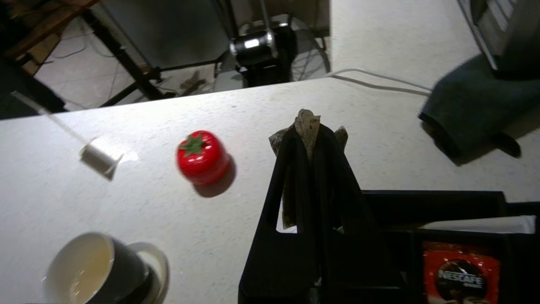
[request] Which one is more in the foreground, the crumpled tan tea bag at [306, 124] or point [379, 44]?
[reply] the crumpled tan tea bag at [306, 124]
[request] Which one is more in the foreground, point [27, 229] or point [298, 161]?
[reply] point [298, 161]
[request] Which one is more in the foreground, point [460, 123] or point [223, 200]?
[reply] point [460, 123]
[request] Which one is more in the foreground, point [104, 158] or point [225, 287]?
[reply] point [225, 287]
